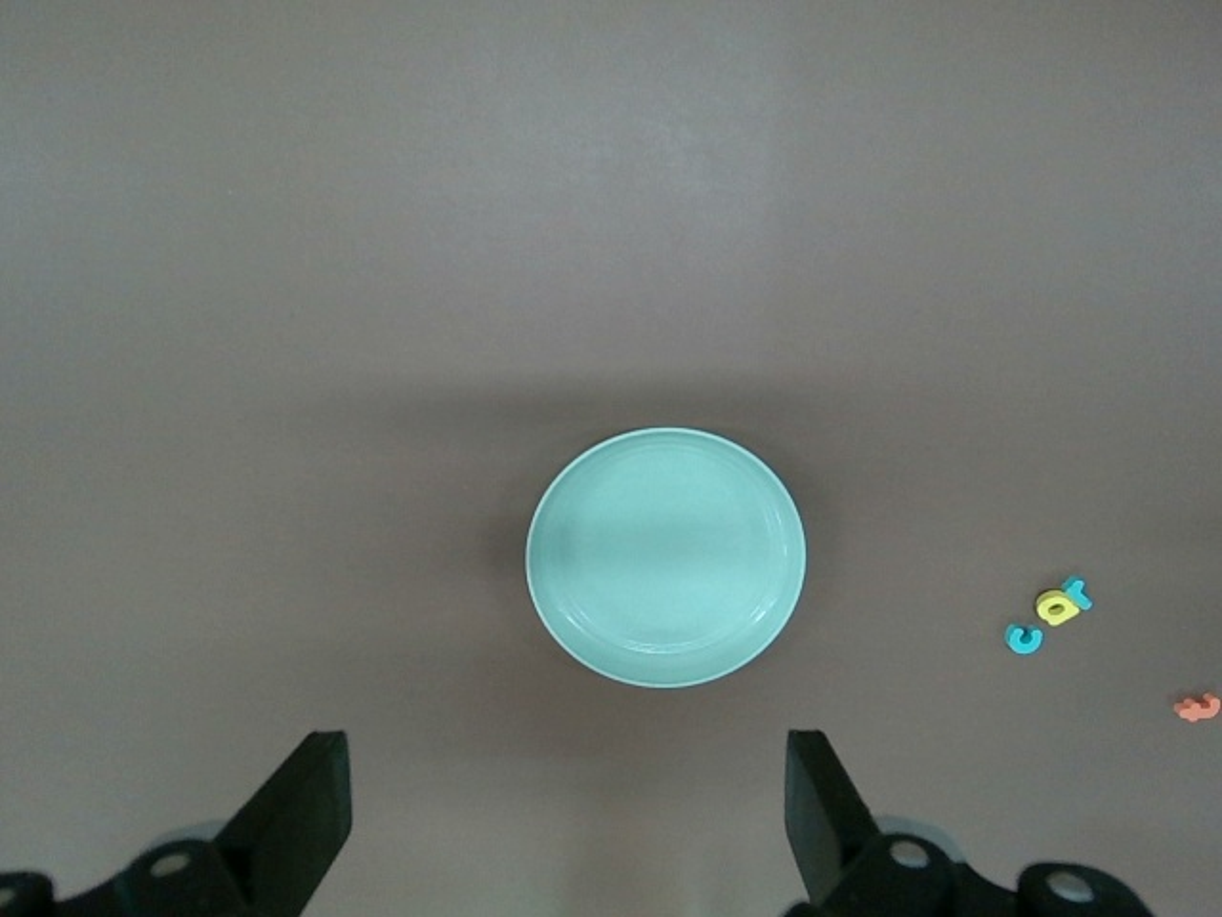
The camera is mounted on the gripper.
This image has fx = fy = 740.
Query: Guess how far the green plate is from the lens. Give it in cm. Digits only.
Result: 54.3
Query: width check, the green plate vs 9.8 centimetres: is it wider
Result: Yes
